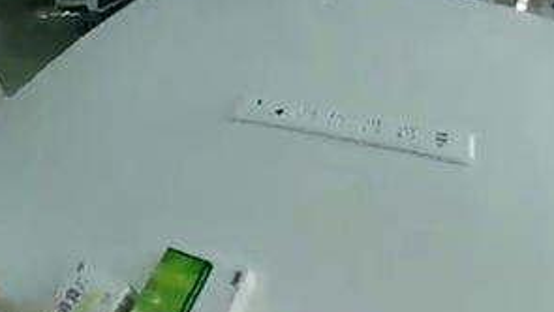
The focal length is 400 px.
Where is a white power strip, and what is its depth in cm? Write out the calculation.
Location: (446, 143)
Opposite edges: (239, 105), (473, 149)
Span in pixels = √((473 − 239)² + (149 − 105)²) = 238 px
Actual span ≈ 29.6 cm
Distance from the camera = focal length × actual span ÷ span in pixels = 400 × 29.6 ÷ 238 = 49.7 cm
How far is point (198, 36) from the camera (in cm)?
62.9
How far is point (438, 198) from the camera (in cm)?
40.1
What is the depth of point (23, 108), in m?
0.50
